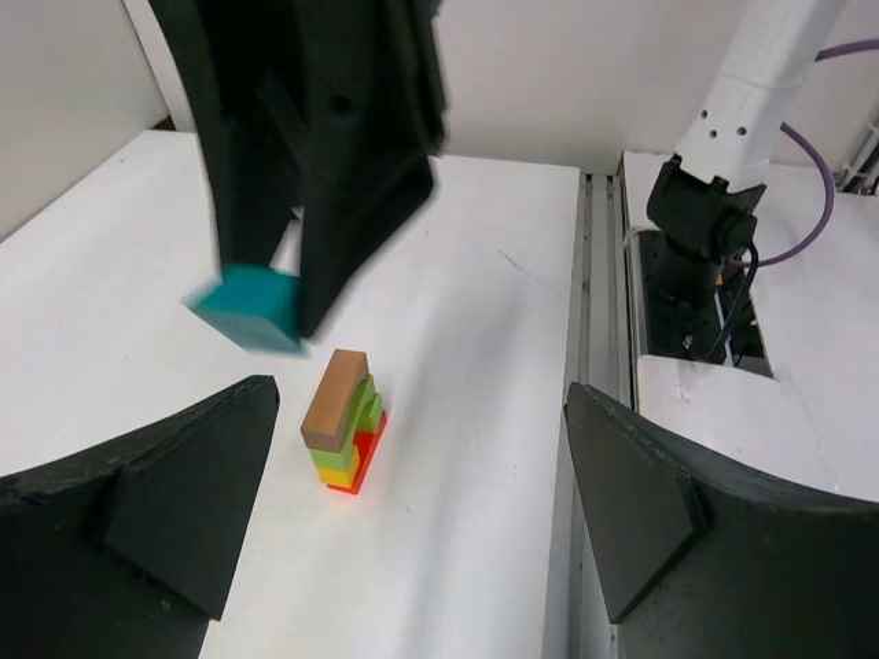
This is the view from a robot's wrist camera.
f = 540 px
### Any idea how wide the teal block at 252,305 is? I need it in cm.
roughly 3.5 centimeters

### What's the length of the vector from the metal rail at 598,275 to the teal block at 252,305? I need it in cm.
roughly 50.7 centimeters

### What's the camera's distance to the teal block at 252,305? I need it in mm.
roughly 176 millimeters

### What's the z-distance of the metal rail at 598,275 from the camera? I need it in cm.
roughly 61.7 centimeters

